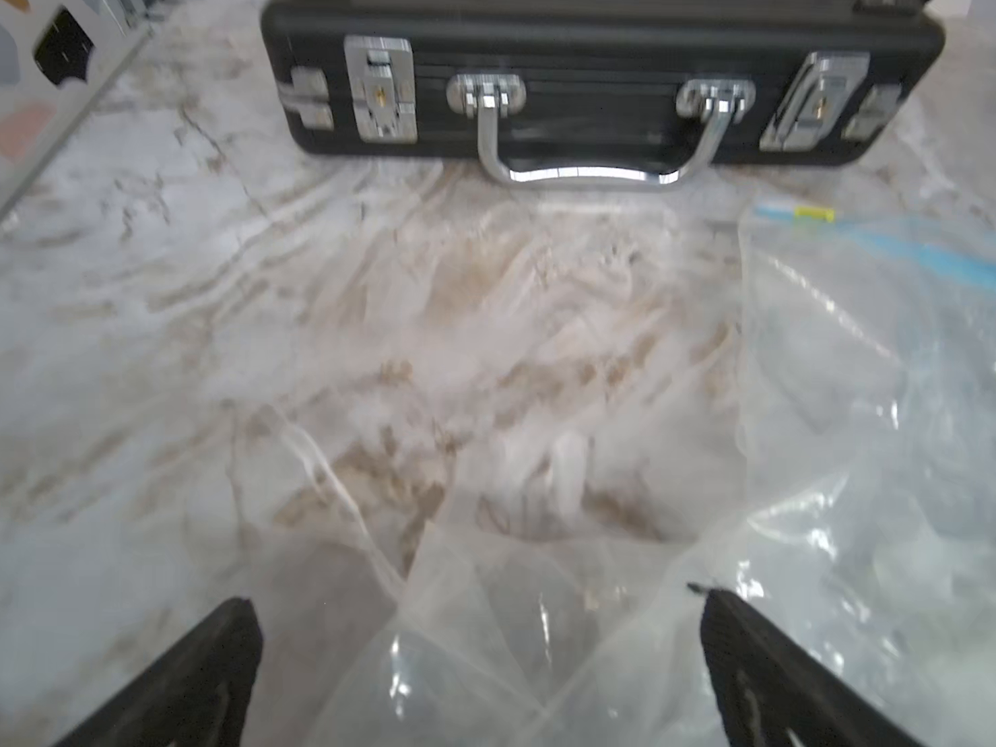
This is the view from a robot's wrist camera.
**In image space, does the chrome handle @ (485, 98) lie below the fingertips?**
No.

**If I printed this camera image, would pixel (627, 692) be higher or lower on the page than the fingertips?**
Pixel (627, 692) is lower in the camera image.

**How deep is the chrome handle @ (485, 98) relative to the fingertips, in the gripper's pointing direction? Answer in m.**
Roughly 0.166 metres ahead of the tips.

